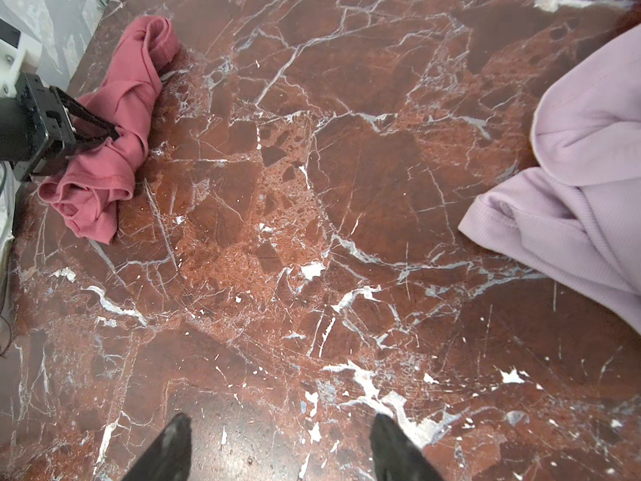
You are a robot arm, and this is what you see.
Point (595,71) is 3 centimetres above the table.
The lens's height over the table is 25 centimetres.
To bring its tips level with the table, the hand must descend 16 centimetres.
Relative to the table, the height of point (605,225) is 3 centimetres.
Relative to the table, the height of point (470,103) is 0 centimetres.
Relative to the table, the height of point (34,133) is 11 centimetres.
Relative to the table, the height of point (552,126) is 2 centimetres.
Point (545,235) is 2 centimetres above the table.
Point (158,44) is 3 centimetres above the table.
